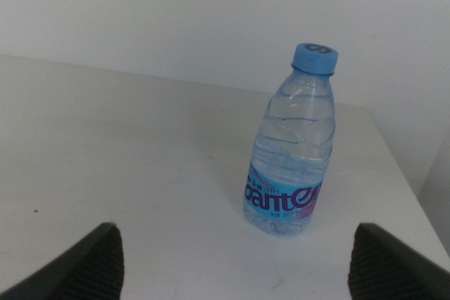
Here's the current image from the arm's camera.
Input: What's the forward offset of the bottle from the fingertips along the tool axis? Give it in millimeters.
Output: 183 millimetres
Input: By how much, and which way, is the bottle off to the side of the gripper? Give it in millimeters.
Output: right 51 millimetres
